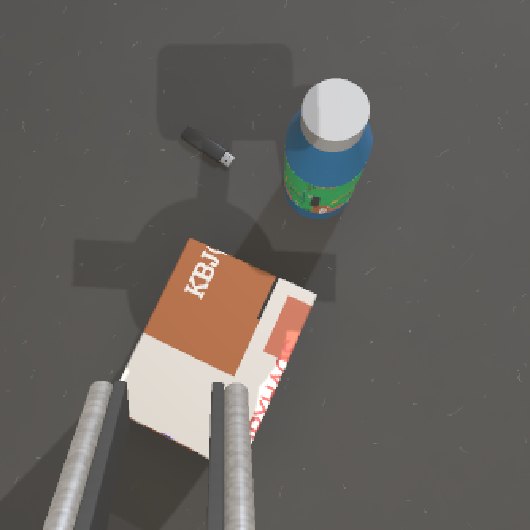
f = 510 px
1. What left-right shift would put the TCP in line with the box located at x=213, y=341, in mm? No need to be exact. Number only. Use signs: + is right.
4
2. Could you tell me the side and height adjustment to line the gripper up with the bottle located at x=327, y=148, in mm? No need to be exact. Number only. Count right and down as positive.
(58, -8)
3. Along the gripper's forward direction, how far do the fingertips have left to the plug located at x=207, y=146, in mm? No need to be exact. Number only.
255
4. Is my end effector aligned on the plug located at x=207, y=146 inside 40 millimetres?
Yep
